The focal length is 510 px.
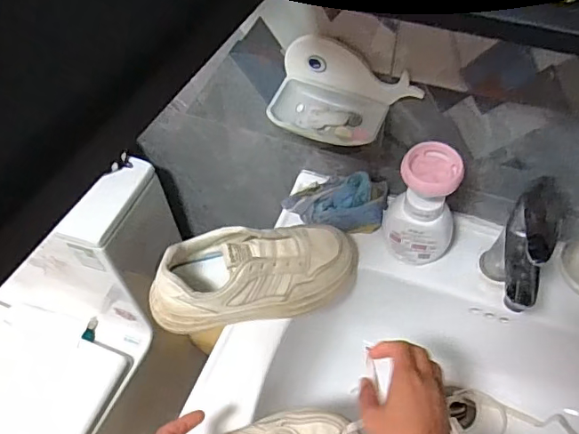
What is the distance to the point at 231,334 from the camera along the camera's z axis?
60.0cm

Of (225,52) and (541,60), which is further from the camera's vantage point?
(225,52)

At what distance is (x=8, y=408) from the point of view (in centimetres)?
86.5

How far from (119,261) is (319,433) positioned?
1.408 ft

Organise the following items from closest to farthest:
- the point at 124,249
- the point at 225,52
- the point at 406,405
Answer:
the point at 406,405 < the point at 225,52 < the point at 124,249

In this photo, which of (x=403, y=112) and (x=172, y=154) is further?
(x=172, y=154)

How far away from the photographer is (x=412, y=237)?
1.988ft

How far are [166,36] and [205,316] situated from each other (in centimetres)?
34.5

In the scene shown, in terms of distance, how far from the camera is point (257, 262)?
558 millimetres

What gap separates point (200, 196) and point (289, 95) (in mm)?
345

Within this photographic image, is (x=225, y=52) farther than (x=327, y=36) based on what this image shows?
Yes

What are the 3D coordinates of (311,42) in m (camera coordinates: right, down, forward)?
(0.024, -0.189, 0.554)

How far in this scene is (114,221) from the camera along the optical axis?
2.448 feet

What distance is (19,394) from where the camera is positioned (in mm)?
871

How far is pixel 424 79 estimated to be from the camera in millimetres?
538

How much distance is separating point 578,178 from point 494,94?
142 mm

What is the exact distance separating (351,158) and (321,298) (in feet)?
0.643

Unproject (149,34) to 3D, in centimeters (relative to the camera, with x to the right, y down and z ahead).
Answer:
(-7.7, -10.1, 28.8)

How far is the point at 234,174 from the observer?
811 millimetres

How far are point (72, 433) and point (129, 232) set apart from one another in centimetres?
35.1

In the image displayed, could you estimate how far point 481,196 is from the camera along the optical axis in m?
0.658

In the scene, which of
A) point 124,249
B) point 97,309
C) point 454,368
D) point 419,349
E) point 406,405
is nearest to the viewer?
point 406,405

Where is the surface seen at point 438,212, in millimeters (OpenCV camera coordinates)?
(172, -5, 584)
